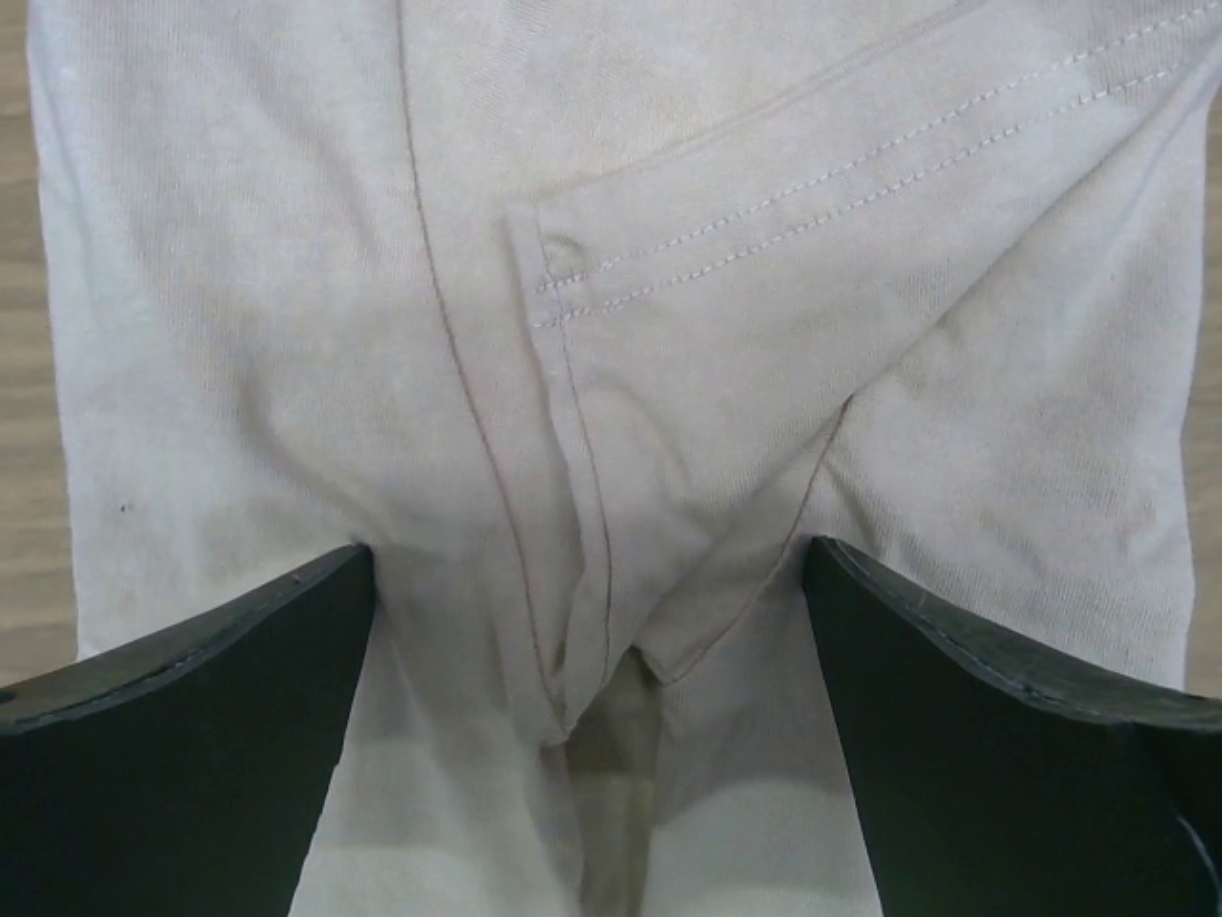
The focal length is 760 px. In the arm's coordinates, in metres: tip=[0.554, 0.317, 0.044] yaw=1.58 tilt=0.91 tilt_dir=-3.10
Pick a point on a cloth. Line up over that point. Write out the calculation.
Cloth: at (569, 304)
Going straight down, the gripper lands at: (588, 561)
Gap right in the image ≈ -0.002 m
Gap up in the image ≈ 0.050 m
Image right, in the arm's axes = (cos(yaw), sin(yaw)) = (cos(1.58), sin(1.58)) = (-0.009, 1.000)
Image up, in the arm's axes = (-sin(yaw), cos(yaw)) = (-1.000, -0.009)
Move = gap right × image right + gap up × image up = -0.002 × (-0.009, 1.000) + 0.050 × (-1.000, -0.009) = (-0.050, -0.002) m
Target = tip + move = (0.554, 0.317) + (-0.050, -0.002) = (0.504, 0.315) m
Distance to move = √((-0.050)² + (-0.002)²) = 0.050 m
Lined up already (within 0.02 m)? 0.050 ≥ 0.02, so no
